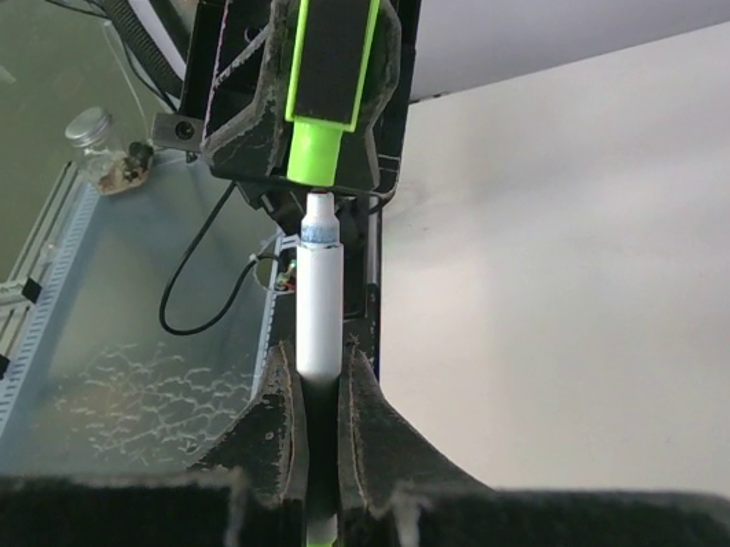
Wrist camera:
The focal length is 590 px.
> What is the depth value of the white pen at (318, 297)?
4.4 in
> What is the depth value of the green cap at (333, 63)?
4.0 in
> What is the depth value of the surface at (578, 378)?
19.9 in
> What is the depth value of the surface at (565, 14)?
30.7 in
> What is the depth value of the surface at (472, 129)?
29.1 in
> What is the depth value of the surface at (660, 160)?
24.3 in
